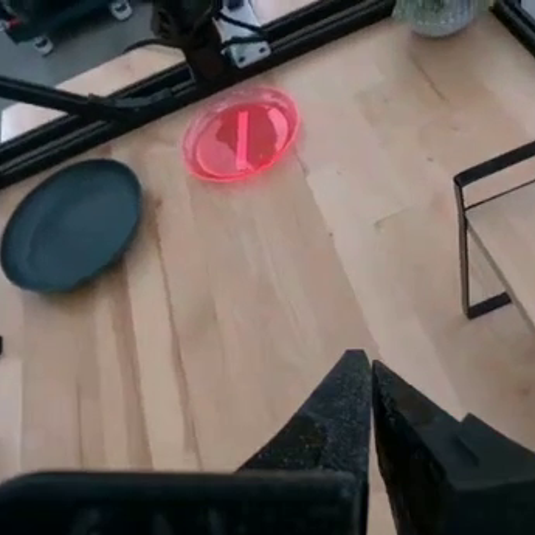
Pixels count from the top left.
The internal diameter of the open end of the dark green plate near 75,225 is 17.5 centimeters.
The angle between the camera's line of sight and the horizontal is 54 degrees.
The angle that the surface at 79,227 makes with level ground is 1 degree.
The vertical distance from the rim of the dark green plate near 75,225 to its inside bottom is 1.8 centimeters.
